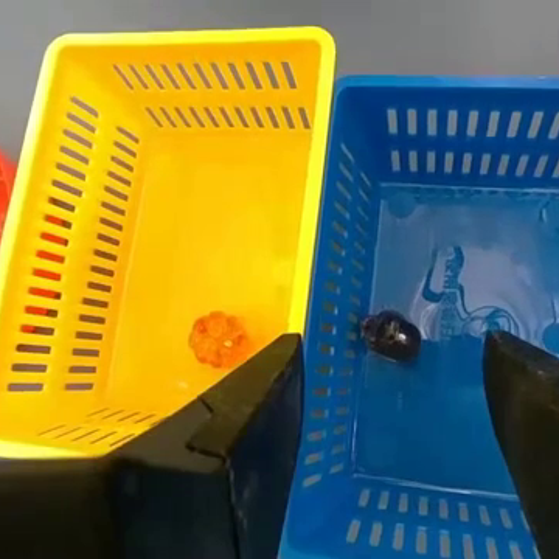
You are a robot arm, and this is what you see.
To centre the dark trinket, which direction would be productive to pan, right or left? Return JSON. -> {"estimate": "right"}
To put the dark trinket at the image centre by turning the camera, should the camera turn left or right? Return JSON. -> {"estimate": "right"}
